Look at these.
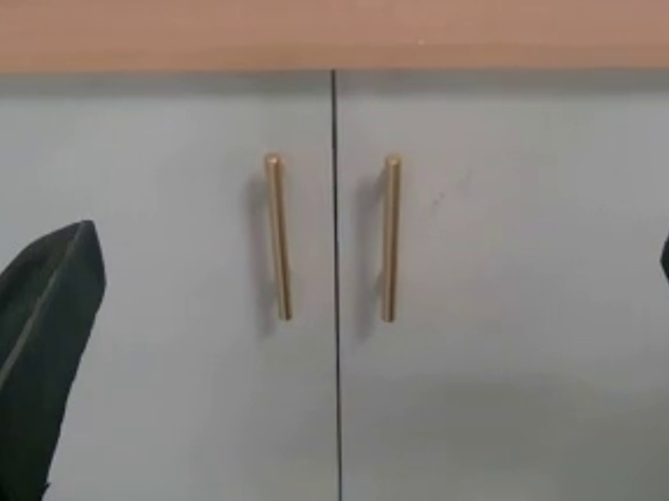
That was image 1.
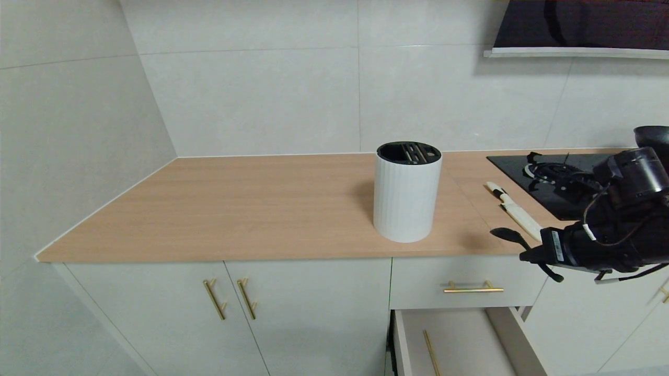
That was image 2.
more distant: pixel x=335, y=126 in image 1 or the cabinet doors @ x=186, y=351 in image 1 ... The cabinet doors @ x=186, y=351 in image 1.
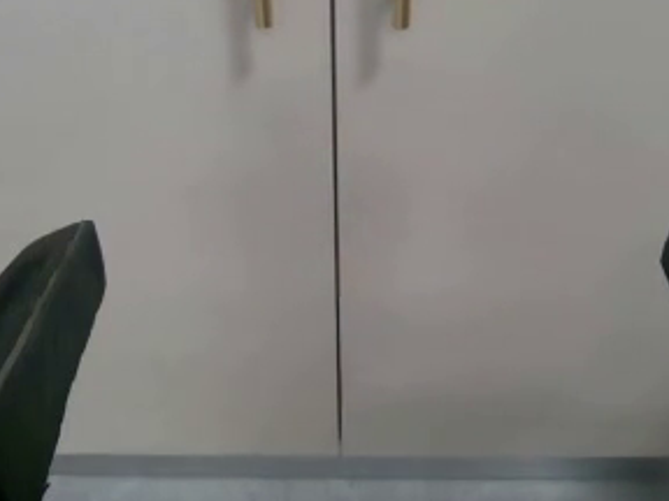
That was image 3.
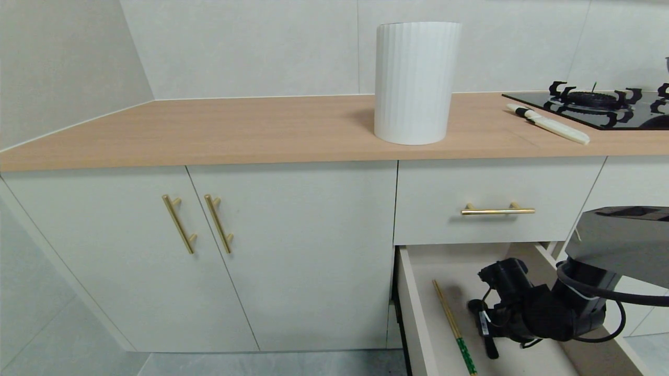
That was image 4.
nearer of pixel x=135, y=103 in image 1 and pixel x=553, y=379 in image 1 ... Pixel x=135, y=103 in image 1.
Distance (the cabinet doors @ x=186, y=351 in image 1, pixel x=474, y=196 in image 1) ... 28.9 cm.
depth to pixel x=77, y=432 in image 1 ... 74.8 cm.
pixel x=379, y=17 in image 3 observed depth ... 49.1 cm.
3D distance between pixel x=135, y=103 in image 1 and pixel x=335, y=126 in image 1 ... 13.5 cm.
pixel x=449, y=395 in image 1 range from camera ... 71.3 cm.
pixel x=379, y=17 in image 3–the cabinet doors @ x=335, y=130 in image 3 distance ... 8.8 cm.
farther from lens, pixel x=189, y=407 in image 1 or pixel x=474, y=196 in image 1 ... Pixel x=189, y=407 in image 1.
